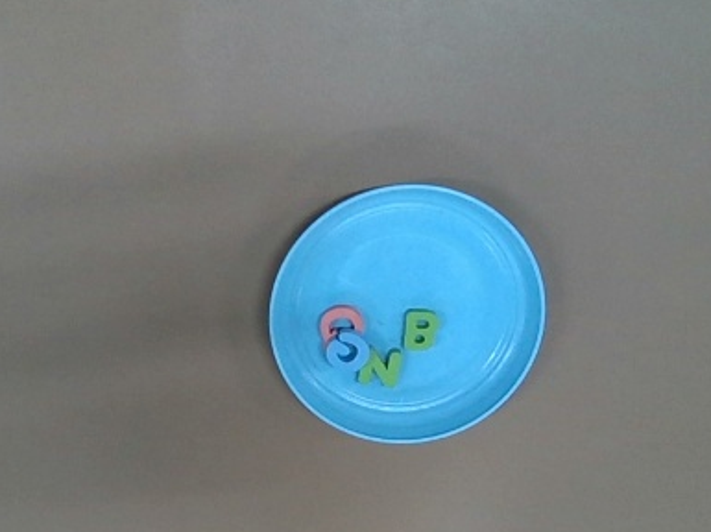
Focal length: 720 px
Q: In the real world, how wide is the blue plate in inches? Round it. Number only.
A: 8
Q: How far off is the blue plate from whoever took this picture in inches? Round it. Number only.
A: 21
